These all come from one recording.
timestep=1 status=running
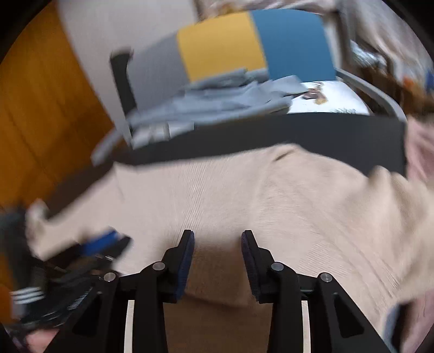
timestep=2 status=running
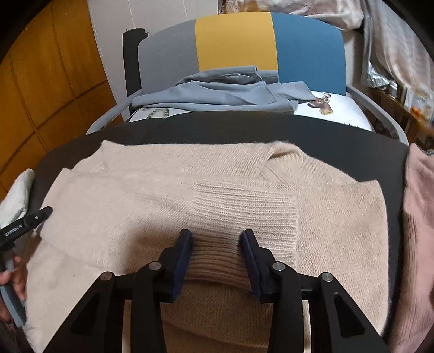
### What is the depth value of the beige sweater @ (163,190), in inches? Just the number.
5.7

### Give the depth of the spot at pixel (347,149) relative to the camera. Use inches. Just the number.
7.8

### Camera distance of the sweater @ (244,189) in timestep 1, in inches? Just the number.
7.0

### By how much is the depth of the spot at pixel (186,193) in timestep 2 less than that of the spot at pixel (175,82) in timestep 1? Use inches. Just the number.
22.4

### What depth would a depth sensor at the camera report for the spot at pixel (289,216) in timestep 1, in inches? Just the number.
5.8

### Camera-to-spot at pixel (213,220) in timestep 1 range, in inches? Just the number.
6.5

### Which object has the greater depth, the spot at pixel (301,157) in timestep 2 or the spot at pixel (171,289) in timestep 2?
spot at pixel (301,157) in timestep 2

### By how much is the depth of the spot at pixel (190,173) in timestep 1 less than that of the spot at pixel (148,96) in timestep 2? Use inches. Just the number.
18.1

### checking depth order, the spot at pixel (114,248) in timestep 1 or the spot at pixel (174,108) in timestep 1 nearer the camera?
spot at pixel (114,248) in timestep 1

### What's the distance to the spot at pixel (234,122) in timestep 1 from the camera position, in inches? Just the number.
12.4

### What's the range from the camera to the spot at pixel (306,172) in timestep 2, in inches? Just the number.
6.5

